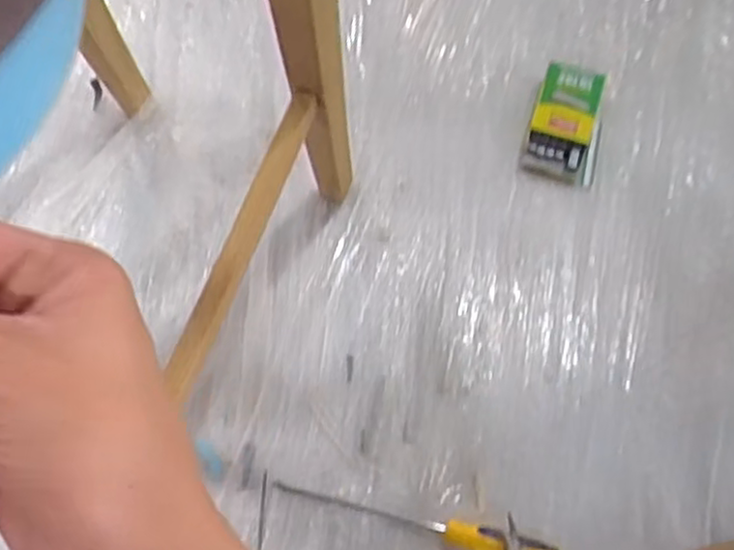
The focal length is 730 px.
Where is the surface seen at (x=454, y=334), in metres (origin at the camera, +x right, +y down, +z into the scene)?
(0.098, 0.067, 0.819)

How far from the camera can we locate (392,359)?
806 millimetres

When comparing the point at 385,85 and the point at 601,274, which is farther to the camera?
the point at 385,85

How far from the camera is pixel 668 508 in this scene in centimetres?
73.4

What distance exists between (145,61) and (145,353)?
82.9cm

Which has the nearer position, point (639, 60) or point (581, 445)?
point (581, 445)

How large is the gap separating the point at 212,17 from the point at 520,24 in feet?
1.396

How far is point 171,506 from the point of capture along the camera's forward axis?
7.91 inches

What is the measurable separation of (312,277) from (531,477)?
1.064 ft

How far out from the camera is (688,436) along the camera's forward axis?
2.515 ft

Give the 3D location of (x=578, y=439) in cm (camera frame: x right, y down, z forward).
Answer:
(22.4, 17.4, 77.1)

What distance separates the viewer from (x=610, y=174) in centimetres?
90.7

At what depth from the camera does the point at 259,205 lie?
0.616 metres

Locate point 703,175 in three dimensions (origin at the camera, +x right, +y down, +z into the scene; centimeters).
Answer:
(42.5, -12.6, 92.4)

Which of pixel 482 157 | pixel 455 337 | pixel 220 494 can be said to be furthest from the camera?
pixel 482 157

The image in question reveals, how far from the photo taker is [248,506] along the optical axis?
738 millimetres

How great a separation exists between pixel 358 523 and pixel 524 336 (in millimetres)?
272

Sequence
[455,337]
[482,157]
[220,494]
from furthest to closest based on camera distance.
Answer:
[482,157], [455,337], [220,494]

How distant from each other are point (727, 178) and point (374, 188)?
445 millimetres

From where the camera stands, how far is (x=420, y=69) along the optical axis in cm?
97.4

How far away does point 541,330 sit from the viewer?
0.822m

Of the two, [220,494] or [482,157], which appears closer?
[220,494]

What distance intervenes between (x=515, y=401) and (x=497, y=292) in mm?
128
